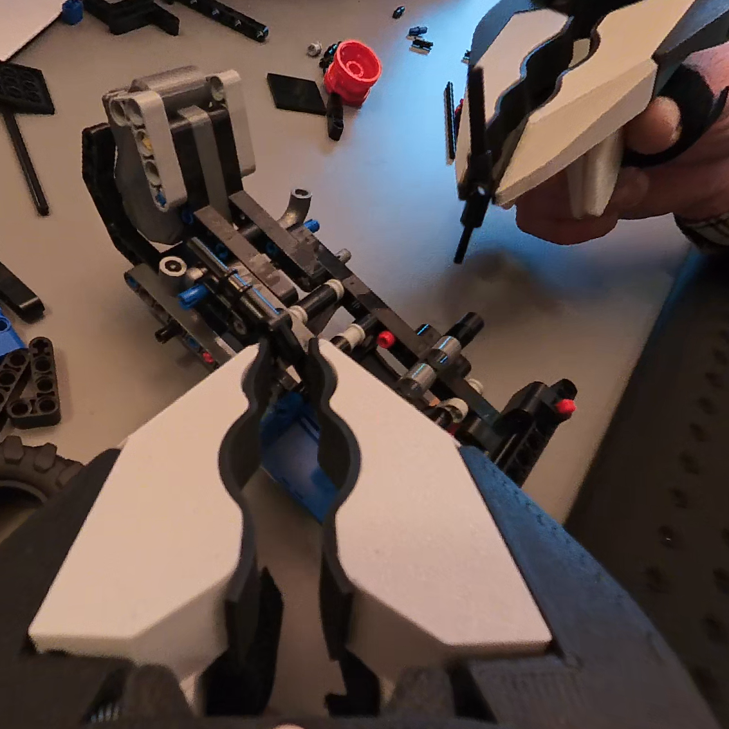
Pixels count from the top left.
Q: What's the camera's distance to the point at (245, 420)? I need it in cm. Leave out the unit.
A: 10
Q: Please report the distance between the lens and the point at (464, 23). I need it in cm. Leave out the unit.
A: 51
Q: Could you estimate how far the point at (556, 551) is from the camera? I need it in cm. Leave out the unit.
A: 8
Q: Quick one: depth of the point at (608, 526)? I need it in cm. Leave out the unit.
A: 21
